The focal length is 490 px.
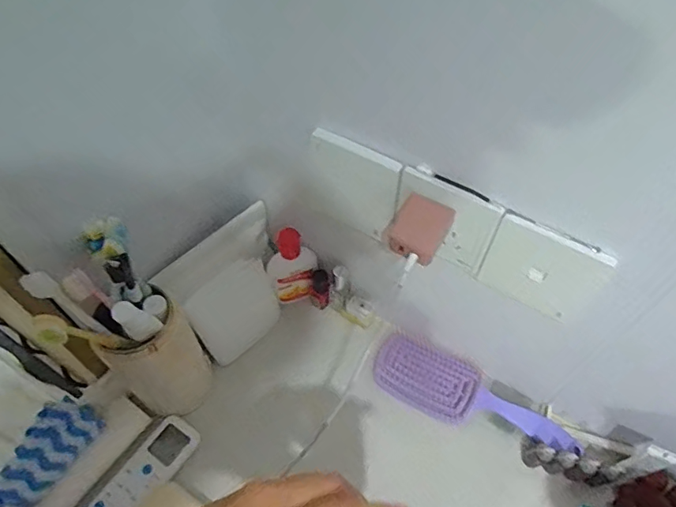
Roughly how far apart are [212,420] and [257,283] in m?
0.157

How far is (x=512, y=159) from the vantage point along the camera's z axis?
69.9 cm

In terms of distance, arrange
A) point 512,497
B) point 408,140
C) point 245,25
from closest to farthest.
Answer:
1. point 245,25
2. point 512,497
3. point 408,140

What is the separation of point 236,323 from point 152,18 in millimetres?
358

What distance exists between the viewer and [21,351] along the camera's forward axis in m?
0.968

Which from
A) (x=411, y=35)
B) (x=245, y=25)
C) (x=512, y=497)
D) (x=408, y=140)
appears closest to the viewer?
(x=245, y=25)

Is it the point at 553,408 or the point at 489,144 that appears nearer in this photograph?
the point at 553,408

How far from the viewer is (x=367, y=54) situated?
0.534 metres

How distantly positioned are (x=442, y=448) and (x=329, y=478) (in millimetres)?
270

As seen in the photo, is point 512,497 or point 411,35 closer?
point 512,497

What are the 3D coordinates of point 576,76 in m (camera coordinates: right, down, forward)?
(0.322, -0.239, 0.646)

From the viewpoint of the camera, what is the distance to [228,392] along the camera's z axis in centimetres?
55.6

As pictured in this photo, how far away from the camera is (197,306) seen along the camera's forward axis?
53.3cm

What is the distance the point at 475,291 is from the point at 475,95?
280mm

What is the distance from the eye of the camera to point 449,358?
552 mm

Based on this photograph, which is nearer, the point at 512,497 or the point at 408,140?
the point at 512,497

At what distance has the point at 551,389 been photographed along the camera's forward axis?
1.729 feet

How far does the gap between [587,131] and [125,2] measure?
0.629m

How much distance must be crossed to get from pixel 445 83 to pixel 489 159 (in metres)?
0.143

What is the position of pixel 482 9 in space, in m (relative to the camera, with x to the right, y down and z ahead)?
(0.173, -0.292, 0.578)

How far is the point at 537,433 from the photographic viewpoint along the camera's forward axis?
19.82 inches

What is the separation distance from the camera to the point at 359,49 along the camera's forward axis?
525mm

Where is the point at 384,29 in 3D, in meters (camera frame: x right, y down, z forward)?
(0.051, -0.245, 0.530)
